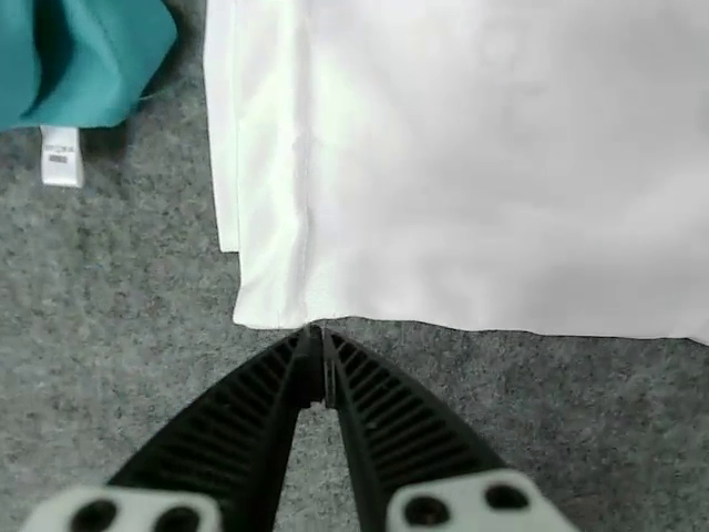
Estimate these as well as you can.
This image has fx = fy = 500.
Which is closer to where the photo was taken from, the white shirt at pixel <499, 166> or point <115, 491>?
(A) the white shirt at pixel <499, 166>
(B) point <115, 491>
B
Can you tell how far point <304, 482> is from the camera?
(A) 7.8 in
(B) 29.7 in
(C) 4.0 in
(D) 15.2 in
A
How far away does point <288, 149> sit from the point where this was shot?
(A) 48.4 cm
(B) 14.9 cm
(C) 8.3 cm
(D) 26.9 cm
B
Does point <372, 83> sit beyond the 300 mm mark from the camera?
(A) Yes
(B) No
B
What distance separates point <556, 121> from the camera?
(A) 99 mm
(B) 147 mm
B
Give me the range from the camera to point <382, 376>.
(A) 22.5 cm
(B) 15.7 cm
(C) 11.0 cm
C
